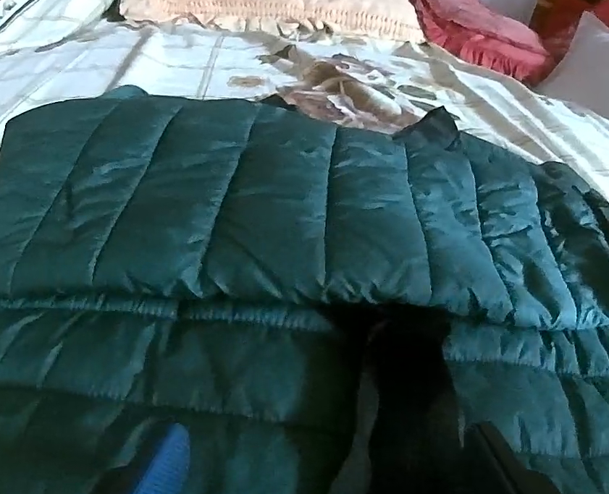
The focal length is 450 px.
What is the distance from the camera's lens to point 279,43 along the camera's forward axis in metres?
0.556

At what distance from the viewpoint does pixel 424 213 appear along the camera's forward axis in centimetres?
23.1

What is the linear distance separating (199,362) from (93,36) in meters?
0.723

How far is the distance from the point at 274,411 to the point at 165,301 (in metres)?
0.071

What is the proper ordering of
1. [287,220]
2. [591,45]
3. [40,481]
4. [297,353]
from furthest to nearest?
[591,45]
[287,220]
[297,353]
[40,481]

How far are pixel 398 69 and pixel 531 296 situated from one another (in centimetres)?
47.1

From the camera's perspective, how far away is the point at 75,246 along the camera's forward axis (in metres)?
0.188

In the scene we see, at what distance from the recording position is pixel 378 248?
19.7cm

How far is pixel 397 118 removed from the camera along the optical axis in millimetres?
421

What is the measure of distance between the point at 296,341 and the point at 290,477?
6.0 cm

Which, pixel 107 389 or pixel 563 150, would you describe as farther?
pixel 563 150

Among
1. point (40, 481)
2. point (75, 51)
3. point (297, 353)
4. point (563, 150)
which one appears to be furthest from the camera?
point (75, 51)

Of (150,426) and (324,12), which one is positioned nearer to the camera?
(150,426)

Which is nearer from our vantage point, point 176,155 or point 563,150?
point 176,155

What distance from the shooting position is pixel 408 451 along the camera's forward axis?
14.8 cm

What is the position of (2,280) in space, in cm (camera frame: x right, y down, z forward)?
(-14.4, 1.0, 17.8)

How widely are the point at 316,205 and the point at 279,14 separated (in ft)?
2.620

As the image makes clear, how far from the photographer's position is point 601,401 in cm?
17.9

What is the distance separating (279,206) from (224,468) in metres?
0.120

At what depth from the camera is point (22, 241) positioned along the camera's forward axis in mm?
189

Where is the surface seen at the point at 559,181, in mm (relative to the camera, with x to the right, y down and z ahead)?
(180, -53, 281)

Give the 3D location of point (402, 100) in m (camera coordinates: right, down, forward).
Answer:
(0.110, -0.170, 0.485)

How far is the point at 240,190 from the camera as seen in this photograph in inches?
8.49
